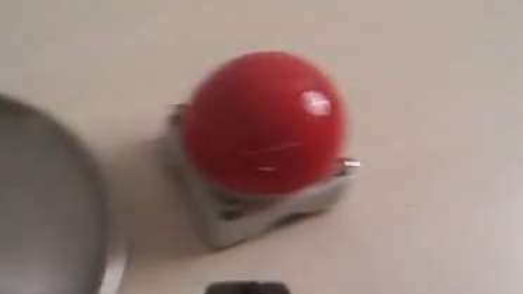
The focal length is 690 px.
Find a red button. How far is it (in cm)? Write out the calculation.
Location: (265, 120)
Edges: (182, 123), (345, 123)
Size in pixels = 345 - 182 = 163 px
Actual size: about 8.5 cm
Distance from the camera = focal length * actual size / size in pixels = 690 * 8.5 / 163 = 36.0 cm
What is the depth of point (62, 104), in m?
0.408
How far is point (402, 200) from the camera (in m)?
0.404
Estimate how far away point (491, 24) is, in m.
0.531
